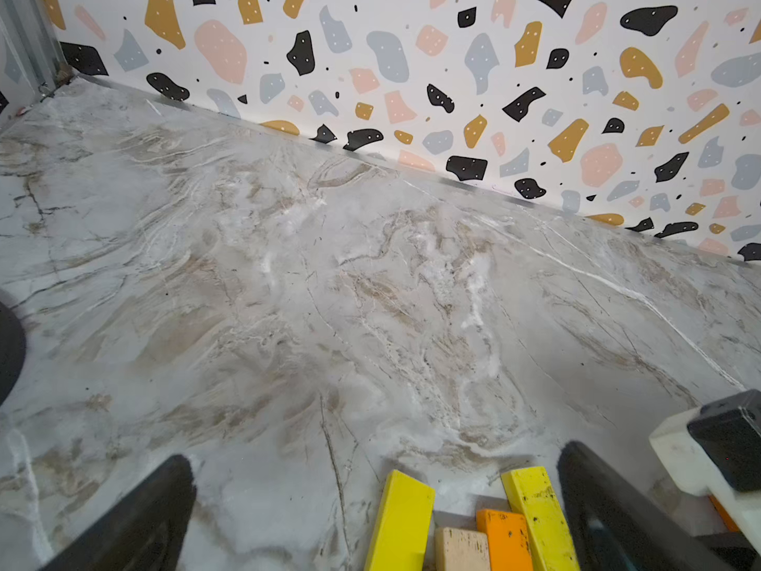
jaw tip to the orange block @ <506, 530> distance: 19 cm.
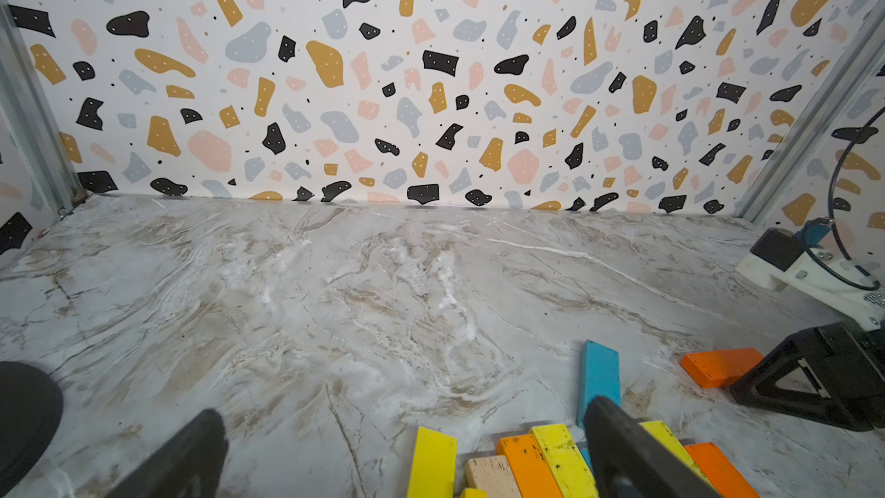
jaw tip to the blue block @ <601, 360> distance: 32 cm.
